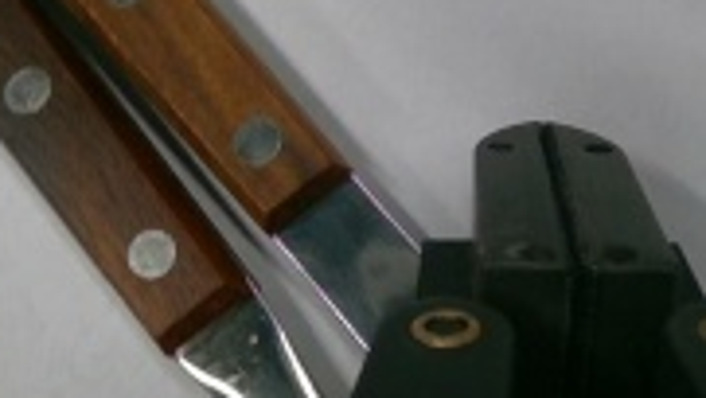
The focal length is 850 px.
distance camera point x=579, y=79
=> 11.1 centimeters from the camera.
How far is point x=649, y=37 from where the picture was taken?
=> 11.0 centimeters from the camera.
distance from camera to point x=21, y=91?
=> About 11.4 centimeters.
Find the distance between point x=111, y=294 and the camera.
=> It's about 11.3 centimeters away.
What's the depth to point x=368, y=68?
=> That's 11.5 centimeters.
